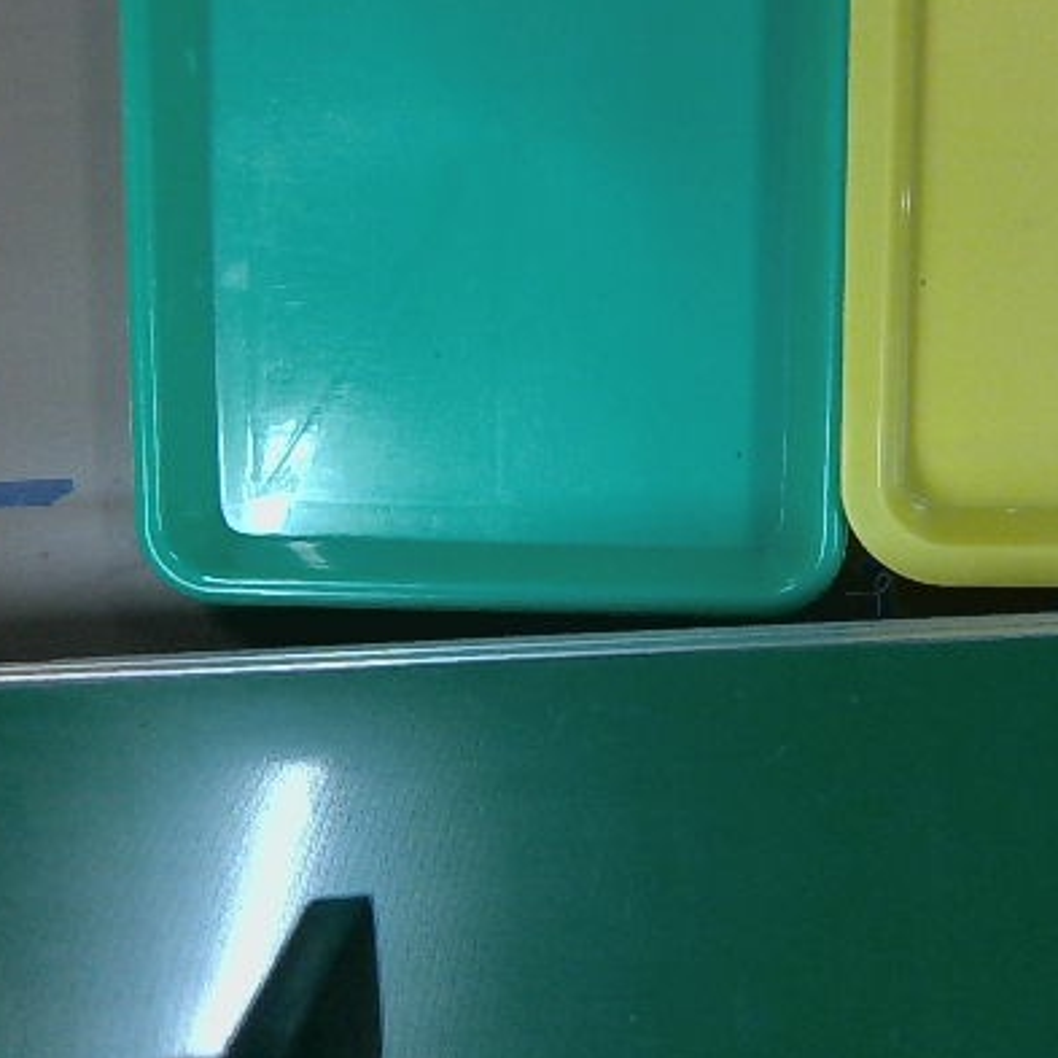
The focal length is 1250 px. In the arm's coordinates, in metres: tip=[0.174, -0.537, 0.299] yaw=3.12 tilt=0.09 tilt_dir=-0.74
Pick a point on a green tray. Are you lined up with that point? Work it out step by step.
Green tray: at (485, 87)
Spot straight below the gripper: (746, 586)
Error right in the image ≈ -0.089 m
Error up in the image ≈ 0.178 m
Image right, in the arm's axes = (cos(yaw), sin(yaw)) = (cos(3.12), sin(3.12)) = (-1.000, 0.022)
Image up, in the arm's axes = (-sin(yaw), cos(yaw)) = (-0.022, -1.000)
Move = error right × image right + error up × image up = -0.089 × (-1.000, 0.022) + 0.178 × (-0.022, -1.000) = (0.085, -0.180) m
Goal = tip + move = (0.174, -0.537) + (0.085, -0.180) = (0.259, -0.717) m
Length of the move = √(0.085² + (-0.180)²) = 0.199 m
Lined up (within 0.02 m)? 0.199 ≥ 0.02, so no
